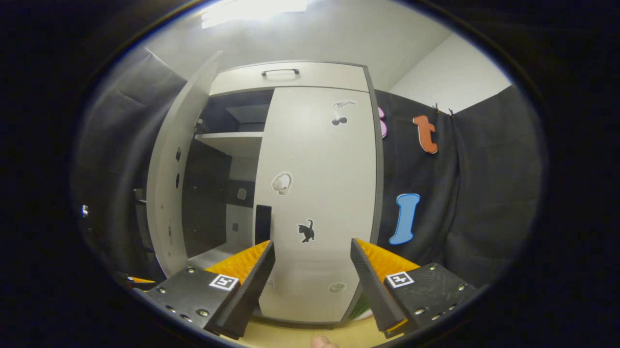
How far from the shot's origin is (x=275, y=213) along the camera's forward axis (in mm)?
292

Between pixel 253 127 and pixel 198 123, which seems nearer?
pixel 198 123

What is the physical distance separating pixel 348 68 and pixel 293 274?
659mm

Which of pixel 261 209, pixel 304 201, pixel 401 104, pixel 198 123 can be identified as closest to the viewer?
pixel 261 209

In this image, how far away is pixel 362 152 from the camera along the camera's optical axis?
1.018 feet

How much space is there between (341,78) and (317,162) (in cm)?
30.5

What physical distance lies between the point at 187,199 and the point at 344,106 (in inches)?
20.24

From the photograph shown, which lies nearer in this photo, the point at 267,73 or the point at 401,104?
the point at 267,73

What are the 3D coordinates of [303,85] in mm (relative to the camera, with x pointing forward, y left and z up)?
(349, 18, 281)

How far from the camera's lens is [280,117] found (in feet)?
1.064

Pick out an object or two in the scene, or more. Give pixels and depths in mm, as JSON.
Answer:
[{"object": "cabinet", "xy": [290, 77], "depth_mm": 358}]

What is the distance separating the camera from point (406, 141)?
0.685 meters

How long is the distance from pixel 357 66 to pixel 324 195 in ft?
1.572

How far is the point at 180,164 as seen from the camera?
293 mm

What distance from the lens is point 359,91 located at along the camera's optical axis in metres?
0.344

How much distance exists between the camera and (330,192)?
299 mm

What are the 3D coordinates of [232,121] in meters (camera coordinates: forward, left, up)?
(0.548, 0.325, 0.269)

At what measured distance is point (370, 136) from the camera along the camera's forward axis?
31.5cm
